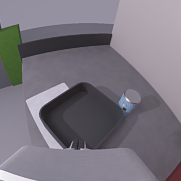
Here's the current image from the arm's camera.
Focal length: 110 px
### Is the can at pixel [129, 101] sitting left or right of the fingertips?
right

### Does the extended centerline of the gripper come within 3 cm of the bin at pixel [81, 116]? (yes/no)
Yes.

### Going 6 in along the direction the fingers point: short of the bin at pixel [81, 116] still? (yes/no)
Yes.

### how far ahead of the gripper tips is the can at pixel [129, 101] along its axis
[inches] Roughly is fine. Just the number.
9

